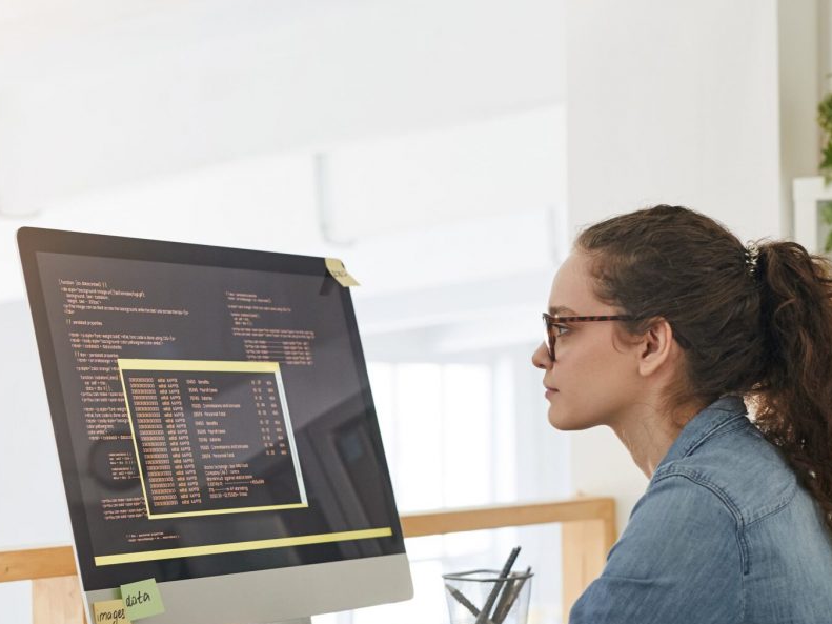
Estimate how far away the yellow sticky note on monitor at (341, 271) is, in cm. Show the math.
Opposite edges: (327, 257), (351, 288)
Physical span ≈ 5.2 cm
Span in pixels = √((351 − 327)² + (288 − 257)²) = 39 px
Focal length ≈ 1370 px
Depth = focal length × physical span ÷ span in pixels = 1370 × 5.2 ÷ 39 = 182.7 cm
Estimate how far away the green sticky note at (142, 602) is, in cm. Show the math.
Opposite edges: (123, 604), (161, 595)
Physical span ≈ 4.1 cm
Span in pixels = √((161 − 123)² + (604 − 595)²) = 39 px
Depth = focal length × physical span ÷ span in pixels = 1370 × 4.1 ÷ 39 = 144.0 cm
